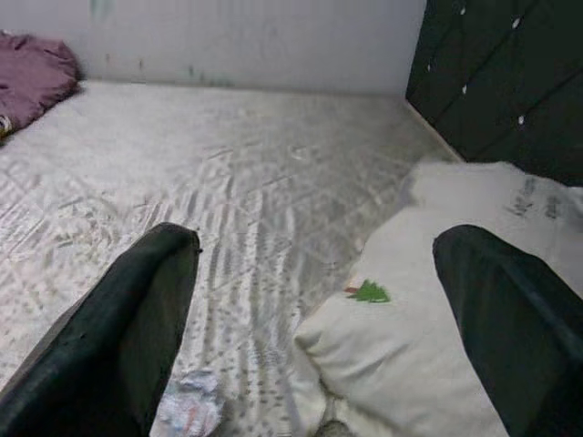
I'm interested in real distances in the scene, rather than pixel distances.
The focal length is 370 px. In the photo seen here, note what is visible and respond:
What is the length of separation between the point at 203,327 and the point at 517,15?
921mm

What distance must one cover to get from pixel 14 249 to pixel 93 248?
12.9 cm

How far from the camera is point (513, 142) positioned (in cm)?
83.1

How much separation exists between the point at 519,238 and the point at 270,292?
35.9 centimetres

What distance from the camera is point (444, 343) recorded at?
0.37 m

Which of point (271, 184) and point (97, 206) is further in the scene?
point (271, 184)

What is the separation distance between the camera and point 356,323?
0.41m

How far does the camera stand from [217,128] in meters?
1.08

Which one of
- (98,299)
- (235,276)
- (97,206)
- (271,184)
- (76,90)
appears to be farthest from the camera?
(76,90)

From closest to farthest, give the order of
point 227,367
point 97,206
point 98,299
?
point 98,299 → point 227,367 → point 97,206

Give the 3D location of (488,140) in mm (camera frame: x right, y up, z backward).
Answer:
(493, 194, -918)

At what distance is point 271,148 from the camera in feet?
3.28

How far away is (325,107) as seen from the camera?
1275mm

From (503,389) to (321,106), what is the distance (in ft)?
4.22

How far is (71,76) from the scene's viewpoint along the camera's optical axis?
124.1 cm

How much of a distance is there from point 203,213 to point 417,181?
0.42 m

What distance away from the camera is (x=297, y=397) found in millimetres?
435

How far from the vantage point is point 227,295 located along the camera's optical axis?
1.885 ft

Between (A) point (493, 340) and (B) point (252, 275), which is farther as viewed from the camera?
(B) point (252, 275)

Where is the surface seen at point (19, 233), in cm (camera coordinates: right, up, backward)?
(-49.1, -2.7, -66.2)

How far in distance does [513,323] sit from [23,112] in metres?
1.28

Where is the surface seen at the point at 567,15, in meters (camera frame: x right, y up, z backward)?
(0.516, 0.380, -0.692)

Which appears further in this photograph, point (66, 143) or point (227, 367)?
point (66, 143)
